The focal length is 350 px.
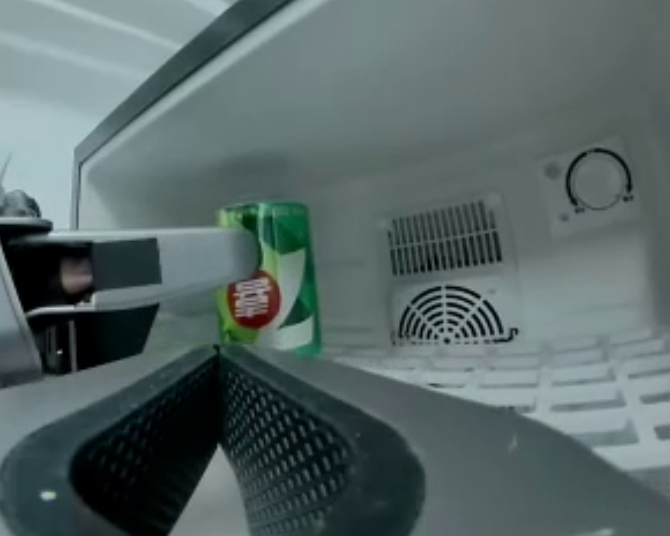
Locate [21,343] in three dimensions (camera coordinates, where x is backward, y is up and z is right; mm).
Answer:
(-90, -33, -102)

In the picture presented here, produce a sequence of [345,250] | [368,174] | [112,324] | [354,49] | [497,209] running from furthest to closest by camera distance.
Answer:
[345,250] → [368,174] → [497,209] → [112,324] → [354,49]

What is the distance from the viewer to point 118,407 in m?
0.068

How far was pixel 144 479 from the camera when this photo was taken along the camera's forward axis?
0.074 metres

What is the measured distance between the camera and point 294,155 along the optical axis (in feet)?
0.750

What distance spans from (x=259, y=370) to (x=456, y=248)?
0.725 ft

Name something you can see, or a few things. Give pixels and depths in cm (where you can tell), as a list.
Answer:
- can (273,273): 20.0 cm
- dial (599,181)

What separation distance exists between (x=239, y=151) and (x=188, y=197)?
89 mm

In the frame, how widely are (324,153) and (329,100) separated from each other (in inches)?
2.87

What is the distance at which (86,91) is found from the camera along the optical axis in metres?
0.693

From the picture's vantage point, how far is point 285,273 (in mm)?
202

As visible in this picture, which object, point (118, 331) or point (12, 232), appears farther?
point (118, 331)

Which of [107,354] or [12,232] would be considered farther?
[107,354]

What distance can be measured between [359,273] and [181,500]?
251 mm

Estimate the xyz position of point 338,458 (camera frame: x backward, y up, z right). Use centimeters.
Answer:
(-7.3, -3.9, 0.2)

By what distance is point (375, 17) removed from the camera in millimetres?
105

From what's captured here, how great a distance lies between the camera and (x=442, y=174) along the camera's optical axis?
280mm

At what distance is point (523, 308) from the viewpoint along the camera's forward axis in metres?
0.258
